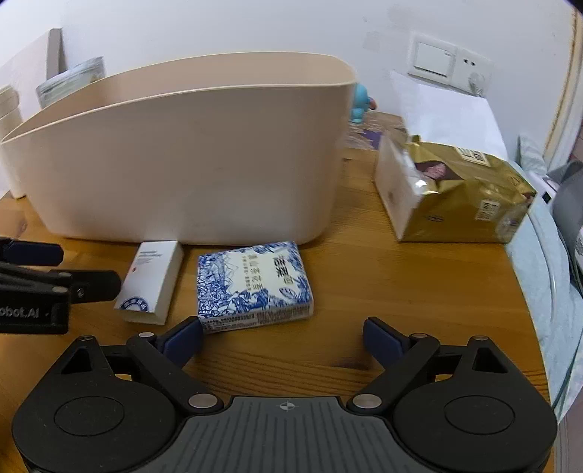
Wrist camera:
Going by depth from the camera, is point <250, 234> the nearer one relative to the tissue pack seen at <254, 284>? Answer yes or no.
Answer: no
If I'm looking through this camera, how far away is the white box seen at <152, 280>?
Answer: I'd say 15.6 centimetres.
Give me the depth of the gold packet seen at <461, 195>.
Answer: Somewhere near 17.3 centimetres.
How far is point <294, 379> from where the picture was taken?
Answer: The depth is 13.2 centimetres.
how far away is the gold packet seen at <461, 195> from the white box seen at <152, 280>
Answer: 21.8 centimetres or so.
Quick one: depth of point <175, 71>?
Answer: Estimated at 26.1 centimetres.
